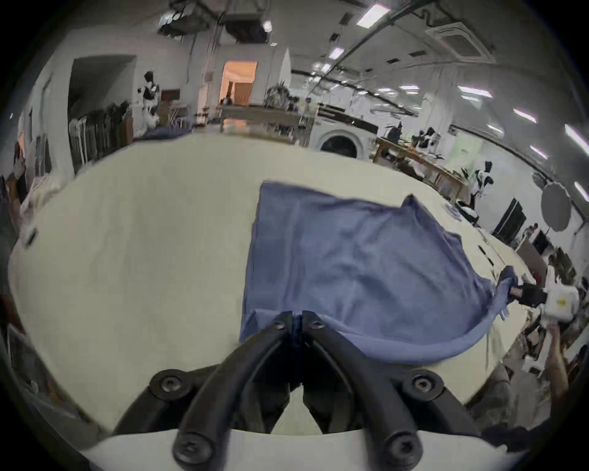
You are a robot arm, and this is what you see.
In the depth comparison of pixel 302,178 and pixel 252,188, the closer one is pixel 252,188.
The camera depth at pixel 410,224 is 44 cm.
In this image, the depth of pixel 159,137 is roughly 61 cm.
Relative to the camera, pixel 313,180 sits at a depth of 53 cm.
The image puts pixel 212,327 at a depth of 17 cm.
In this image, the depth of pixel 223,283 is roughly 21 cm.
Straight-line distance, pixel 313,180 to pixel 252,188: 21 cm.
